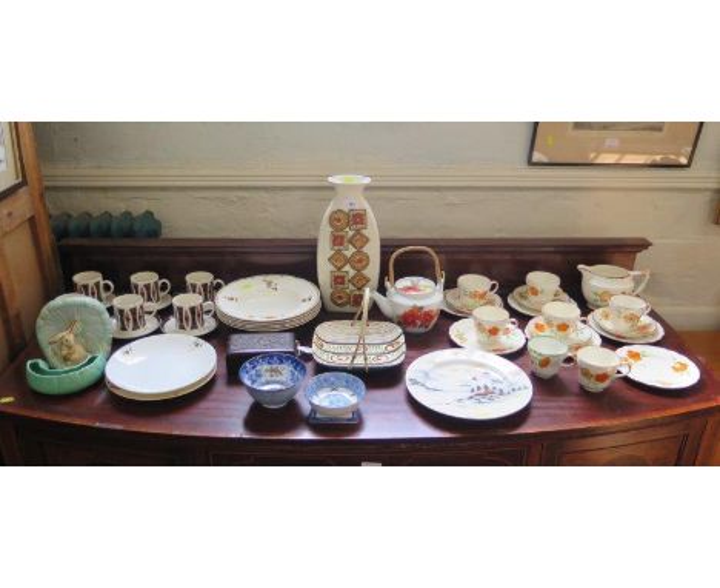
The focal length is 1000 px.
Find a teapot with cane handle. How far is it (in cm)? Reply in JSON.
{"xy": [413, 296], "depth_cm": 222.4}
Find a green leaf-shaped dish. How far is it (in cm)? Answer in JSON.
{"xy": [63, 376], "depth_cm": 202.4}
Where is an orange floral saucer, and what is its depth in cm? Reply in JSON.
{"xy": [659, 367], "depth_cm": 215.8}
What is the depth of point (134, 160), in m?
2.421
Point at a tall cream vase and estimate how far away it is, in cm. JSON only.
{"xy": [348, 247], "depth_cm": 226.5}
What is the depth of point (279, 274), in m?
2.414
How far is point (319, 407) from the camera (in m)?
1.971
